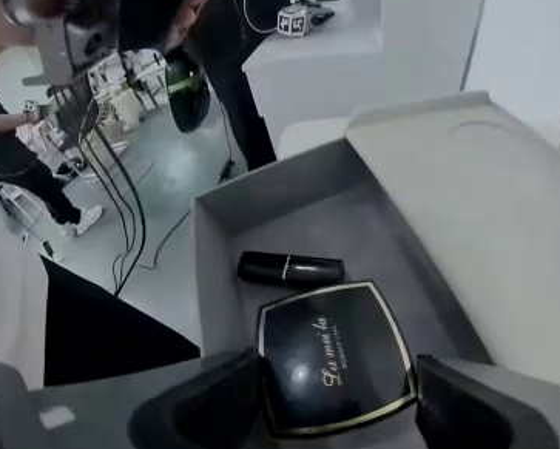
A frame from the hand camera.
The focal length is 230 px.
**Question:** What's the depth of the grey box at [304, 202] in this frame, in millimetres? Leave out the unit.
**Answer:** 198

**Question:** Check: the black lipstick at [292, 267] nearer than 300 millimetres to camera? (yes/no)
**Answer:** Yes.

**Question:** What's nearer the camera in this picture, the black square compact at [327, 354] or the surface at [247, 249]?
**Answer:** black square compact at [327, 354]

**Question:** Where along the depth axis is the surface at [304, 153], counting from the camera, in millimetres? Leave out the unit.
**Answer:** 161

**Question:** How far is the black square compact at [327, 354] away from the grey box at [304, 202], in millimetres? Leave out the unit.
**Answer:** 131

